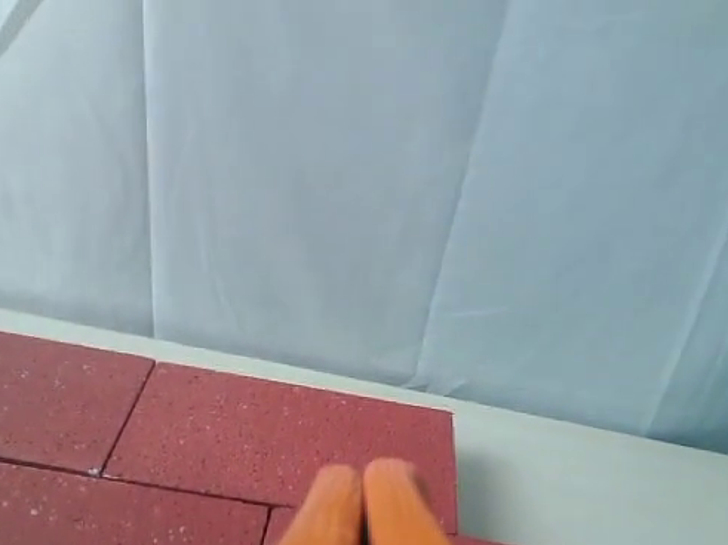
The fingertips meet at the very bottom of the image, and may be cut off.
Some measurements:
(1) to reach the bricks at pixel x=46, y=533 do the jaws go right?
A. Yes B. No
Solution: B
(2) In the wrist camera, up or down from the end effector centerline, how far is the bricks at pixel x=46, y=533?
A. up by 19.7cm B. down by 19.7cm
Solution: B
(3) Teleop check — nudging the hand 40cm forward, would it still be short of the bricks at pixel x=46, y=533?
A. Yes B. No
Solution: B
